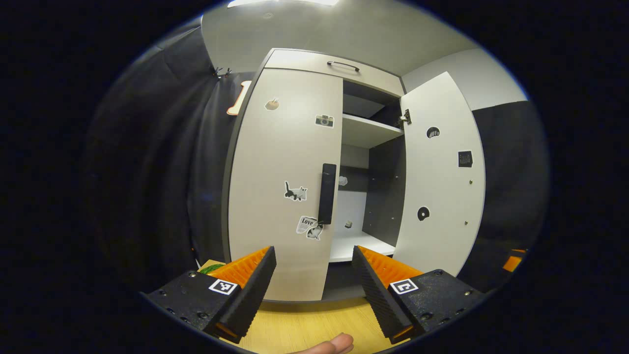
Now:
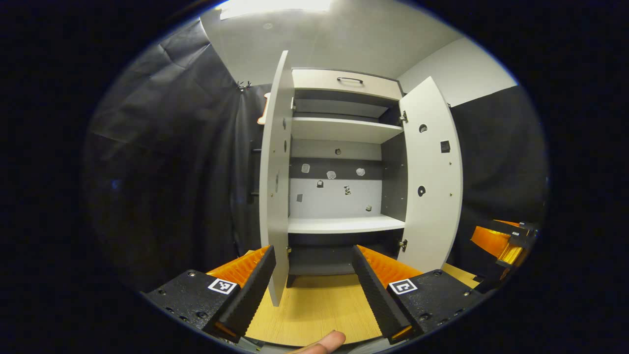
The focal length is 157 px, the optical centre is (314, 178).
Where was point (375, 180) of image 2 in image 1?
[359, 191]
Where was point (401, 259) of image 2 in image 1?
hidden
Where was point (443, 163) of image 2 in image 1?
[461, 181]
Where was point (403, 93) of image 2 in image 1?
[405, 90]
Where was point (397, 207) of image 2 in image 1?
[386, 227]
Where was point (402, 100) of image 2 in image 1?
[405, 96]
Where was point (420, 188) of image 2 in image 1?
[422, 209]
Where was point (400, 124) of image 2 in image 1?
[399, 125]
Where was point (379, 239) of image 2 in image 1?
hidden
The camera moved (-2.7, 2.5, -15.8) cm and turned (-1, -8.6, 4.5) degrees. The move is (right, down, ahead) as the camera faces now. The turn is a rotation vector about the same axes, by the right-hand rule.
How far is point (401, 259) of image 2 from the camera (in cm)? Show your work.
In image 1: hidden, so can't triangulate
Depth ≈ 50.1 cm
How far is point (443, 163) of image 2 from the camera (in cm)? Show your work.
In image 1: (461, 181)
Lens distortion: too large to triangulate
Depth ≈ 33.5 cm
